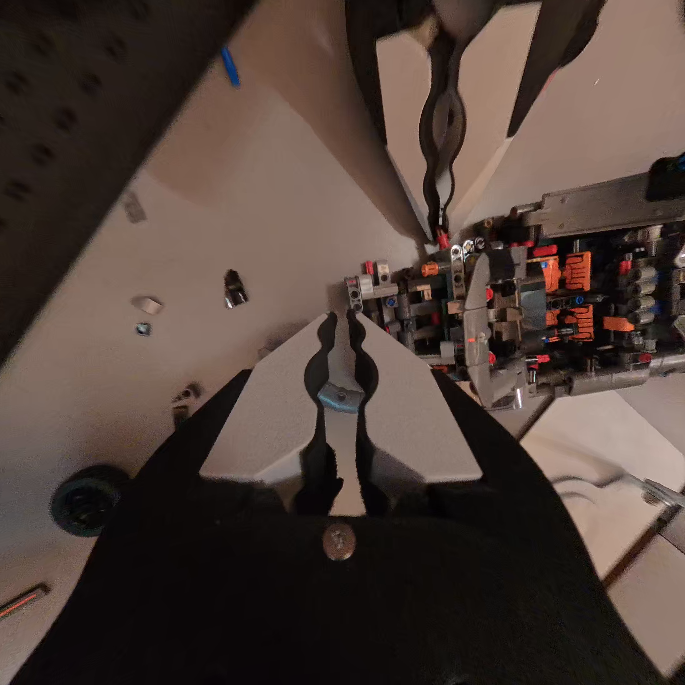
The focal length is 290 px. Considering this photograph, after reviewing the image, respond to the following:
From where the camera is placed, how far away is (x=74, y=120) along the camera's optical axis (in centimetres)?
14.4

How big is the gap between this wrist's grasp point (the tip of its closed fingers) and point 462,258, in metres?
0.084

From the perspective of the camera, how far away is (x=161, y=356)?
18.6 cm

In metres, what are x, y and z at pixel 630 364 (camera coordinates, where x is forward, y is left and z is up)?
(0.176, -0.177, -0.013)

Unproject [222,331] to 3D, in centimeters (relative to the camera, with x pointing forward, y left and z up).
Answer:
(18.9, 7.9, 0.7)

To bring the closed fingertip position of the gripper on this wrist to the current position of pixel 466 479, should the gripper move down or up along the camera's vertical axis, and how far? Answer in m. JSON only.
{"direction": "down", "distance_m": 0.045}

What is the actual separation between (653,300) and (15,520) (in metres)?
0.412

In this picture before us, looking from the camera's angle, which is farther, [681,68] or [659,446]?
[659,446]

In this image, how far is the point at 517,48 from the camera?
0.361 feet

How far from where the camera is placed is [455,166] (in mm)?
148

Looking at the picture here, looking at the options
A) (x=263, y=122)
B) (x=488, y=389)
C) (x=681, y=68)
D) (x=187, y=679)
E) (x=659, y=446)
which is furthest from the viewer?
(x=659, y=446)

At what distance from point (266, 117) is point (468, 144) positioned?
0.390 feet

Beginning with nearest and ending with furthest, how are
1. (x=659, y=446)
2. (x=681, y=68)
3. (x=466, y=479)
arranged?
(x=466, y=479)
(x=681, y=68)
(x=659, y=446)

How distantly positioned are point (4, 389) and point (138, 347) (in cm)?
8.2

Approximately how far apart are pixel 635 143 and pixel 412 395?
273mm

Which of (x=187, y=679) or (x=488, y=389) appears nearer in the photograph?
(x=187, y=679)

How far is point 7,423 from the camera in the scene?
7.07 inches

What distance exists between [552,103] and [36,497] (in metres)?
0.431

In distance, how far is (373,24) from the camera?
0.124 m

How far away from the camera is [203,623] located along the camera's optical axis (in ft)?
0.133

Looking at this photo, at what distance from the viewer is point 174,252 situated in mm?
178

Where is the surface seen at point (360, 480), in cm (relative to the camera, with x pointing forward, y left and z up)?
(22.0, -1.4, -10.5)

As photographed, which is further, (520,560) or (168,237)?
(168,237)

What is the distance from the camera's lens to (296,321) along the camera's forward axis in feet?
0.640

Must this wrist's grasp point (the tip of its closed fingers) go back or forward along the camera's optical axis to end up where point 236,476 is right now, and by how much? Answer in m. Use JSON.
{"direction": "back", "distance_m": 0.089}

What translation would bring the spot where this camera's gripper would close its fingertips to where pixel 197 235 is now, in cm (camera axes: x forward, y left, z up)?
(2.6, 9.0, 5.1)

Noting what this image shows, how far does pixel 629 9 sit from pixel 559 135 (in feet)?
0.286
